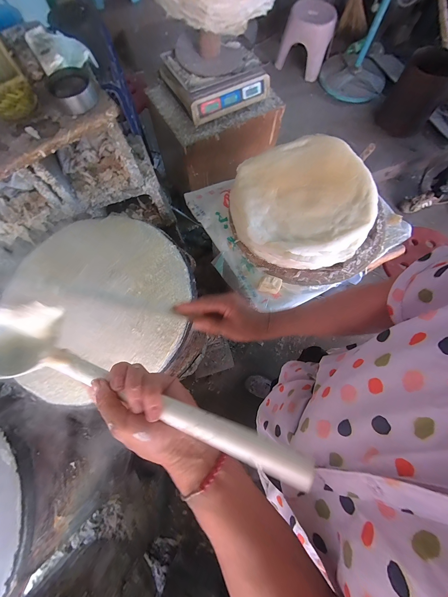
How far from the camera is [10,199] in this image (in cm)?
56.9

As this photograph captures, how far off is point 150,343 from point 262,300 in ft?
1.016

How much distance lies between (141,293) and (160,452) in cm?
31.1

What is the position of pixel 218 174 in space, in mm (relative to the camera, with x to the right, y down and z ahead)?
(-25, -562, 1070)

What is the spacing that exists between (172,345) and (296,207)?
0.471 meters

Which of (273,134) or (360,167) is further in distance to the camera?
(273,134)

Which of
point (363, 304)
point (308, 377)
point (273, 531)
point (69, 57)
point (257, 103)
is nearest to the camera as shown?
point (273, 531)

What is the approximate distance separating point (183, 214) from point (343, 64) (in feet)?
5.657

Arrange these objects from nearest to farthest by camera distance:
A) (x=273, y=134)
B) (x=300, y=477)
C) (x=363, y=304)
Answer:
(x=300, y=477) → (x=363, y=304) → (x=273, y=134)

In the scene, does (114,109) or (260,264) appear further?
(260,264)

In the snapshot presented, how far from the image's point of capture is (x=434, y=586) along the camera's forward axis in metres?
0.133

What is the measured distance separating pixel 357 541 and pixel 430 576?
2.45 inches

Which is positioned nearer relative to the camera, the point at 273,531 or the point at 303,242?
the point at 273,531

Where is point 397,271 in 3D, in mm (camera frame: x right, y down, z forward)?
(672, -104, 910)

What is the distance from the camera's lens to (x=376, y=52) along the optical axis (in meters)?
1.705

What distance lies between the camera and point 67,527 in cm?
49.8

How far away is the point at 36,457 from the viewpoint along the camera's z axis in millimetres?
413

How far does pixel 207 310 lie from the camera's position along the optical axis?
35.3 centimetres

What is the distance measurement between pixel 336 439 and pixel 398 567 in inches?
3.48

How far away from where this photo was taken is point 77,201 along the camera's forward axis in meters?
0.582

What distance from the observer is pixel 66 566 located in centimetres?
62.1

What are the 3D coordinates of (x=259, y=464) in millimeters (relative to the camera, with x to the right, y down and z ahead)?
(28, 130, 184)

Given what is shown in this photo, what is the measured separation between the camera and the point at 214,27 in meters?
0.643
